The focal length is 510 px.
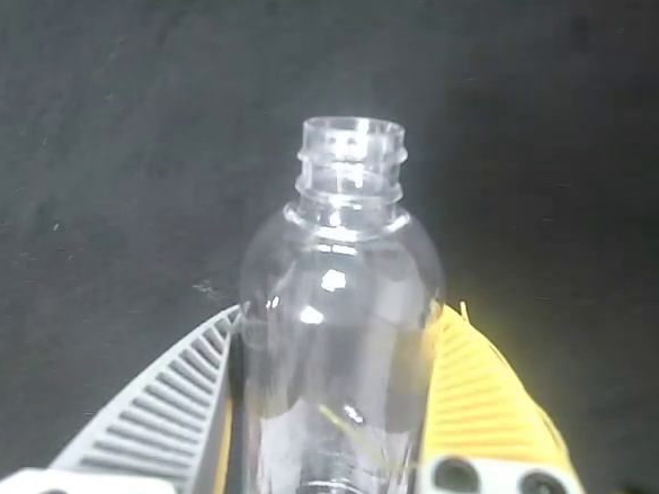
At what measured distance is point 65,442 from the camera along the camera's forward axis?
230mm

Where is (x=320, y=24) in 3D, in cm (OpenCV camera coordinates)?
(-0.3, -7.4, 17.0)

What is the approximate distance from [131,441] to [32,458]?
0.193 m

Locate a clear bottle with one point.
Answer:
(338, 307)

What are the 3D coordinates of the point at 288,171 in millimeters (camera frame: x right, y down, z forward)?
(-15, -27, 186)

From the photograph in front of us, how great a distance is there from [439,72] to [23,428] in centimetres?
23.0

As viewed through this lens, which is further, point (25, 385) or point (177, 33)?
point (25, 385)

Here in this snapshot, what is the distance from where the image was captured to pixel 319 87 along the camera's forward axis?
17.6 centimetres

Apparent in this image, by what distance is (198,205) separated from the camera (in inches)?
7.56

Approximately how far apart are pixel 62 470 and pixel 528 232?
0.161 metres

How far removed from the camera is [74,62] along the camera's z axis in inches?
7.04

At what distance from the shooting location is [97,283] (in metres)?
0.205

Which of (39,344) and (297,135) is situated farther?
(39,344)

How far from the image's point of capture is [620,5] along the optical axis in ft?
0.527

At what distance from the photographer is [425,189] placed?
18.4 centimetres

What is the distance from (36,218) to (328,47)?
12.9cm

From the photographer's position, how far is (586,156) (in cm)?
17.6
